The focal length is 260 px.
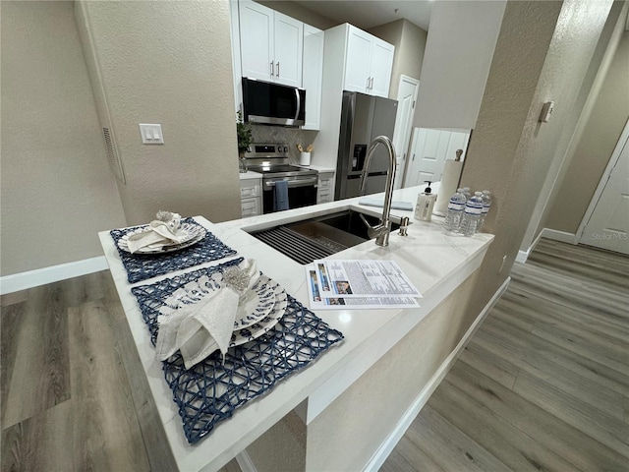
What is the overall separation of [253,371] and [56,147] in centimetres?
259

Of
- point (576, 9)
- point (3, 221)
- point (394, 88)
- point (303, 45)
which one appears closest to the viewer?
point (576, 9)

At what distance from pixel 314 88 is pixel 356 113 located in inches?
24.8

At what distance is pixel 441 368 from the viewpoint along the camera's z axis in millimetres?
1498

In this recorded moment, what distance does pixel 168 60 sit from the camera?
1565mm

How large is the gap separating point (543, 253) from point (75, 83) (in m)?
5.05

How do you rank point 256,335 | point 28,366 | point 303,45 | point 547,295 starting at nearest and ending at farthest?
point 256,335, point 28,366, point 547,295, point 303,45

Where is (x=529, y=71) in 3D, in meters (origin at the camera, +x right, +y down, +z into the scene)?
(0.90, -0.69, 1.09)

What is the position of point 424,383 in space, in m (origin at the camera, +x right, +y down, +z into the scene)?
(0.57, 0.77, 1.36)

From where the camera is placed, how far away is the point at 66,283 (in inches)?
87.4

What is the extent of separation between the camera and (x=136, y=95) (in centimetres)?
152

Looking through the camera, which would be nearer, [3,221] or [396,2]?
[3,221]

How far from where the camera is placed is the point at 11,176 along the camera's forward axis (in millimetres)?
1905

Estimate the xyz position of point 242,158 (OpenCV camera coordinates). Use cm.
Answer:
(-78, -83, 282)

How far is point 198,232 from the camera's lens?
38.0 inches

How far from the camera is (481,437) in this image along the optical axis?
1247 millimetres

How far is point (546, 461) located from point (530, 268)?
2.25 metres

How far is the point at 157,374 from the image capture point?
47 cm

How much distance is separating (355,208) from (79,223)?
2357 mm

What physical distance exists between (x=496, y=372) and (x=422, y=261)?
1203 mm

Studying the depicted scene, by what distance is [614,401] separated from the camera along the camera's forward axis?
145 centimetres

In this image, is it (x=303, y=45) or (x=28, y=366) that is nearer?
(x=28, y=366)

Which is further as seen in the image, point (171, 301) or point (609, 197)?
point (609, 197)
